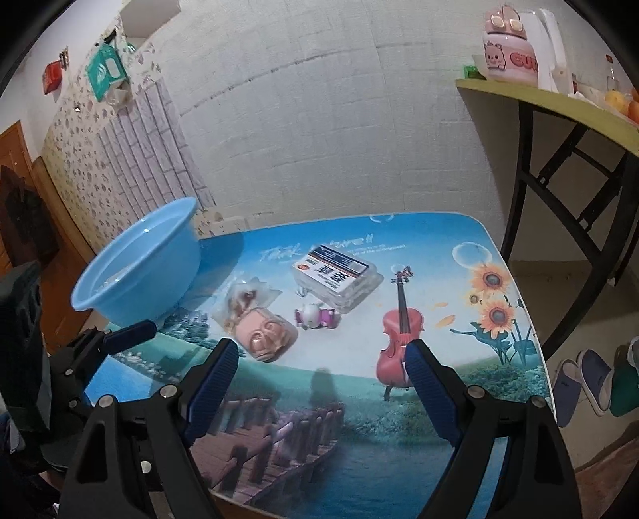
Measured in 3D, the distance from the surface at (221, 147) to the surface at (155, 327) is 29.4 in.
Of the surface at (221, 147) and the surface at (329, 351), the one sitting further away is the surface at (221, 147).
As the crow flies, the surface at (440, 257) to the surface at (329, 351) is 6.3 in.
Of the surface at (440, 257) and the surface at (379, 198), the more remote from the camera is the surface at (379, 198).
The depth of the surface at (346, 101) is 21.7 in.
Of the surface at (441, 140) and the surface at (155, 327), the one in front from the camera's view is the surface at (155, 327).
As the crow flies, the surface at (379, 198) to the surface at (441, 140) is 10.9 in.
